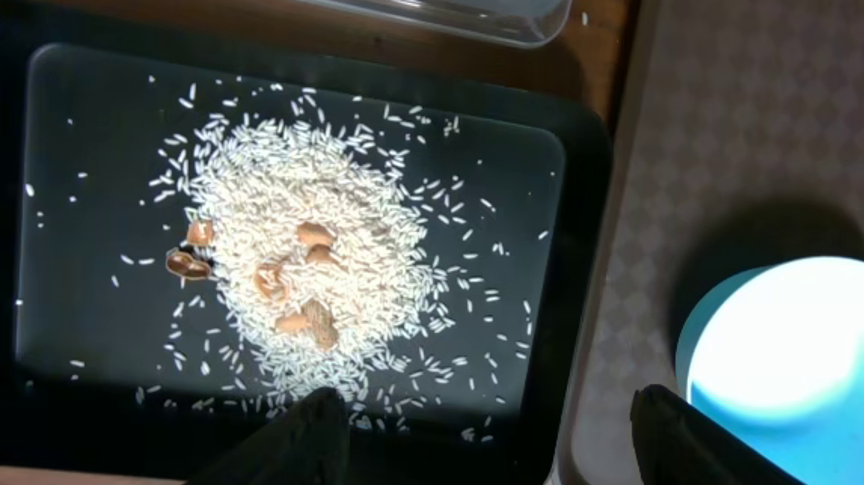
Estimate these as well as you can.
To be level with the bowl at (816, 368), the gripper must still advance 13.3 cm.
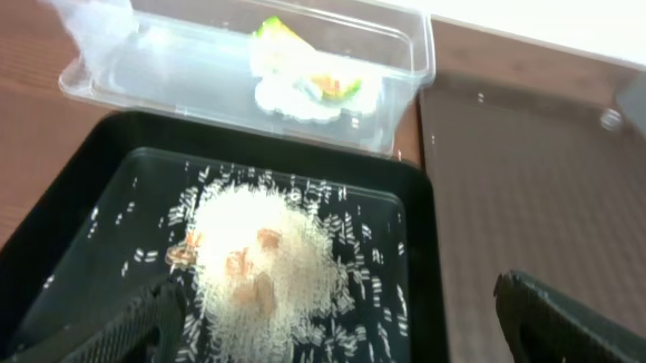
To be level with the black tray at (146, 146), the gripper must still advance 21.6 cm.
